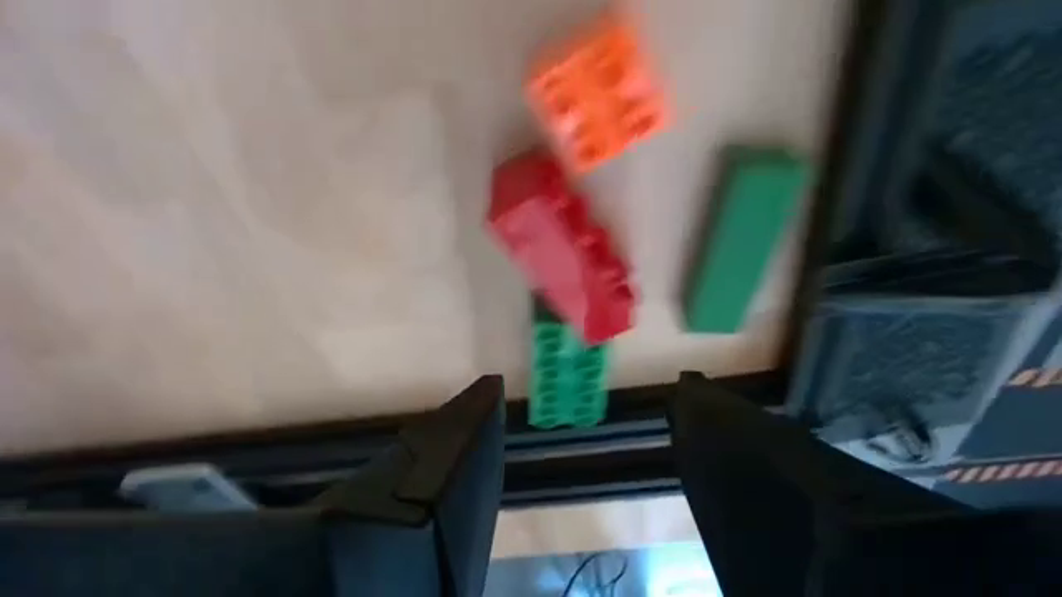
To switch this shot from landscape to portrait, suppose you rotate it a quarter turn to the left, counterclockwise. Would the short green block at pixel (x=566, y=372) then sit below or above the long green bar at pixel (x=737, y=237)?
Below.
If the short green block at pixel (x=566, y=372) were slid straight toward the long green bar at pixel (x=737, y=237), would it move left or right across the image?
Right.
Trimming the picture strip by strip from its top, does the long green bar at pixel (x=737, y=237) survive longer than the short green block at pixel (x=566, y=372)?
No.
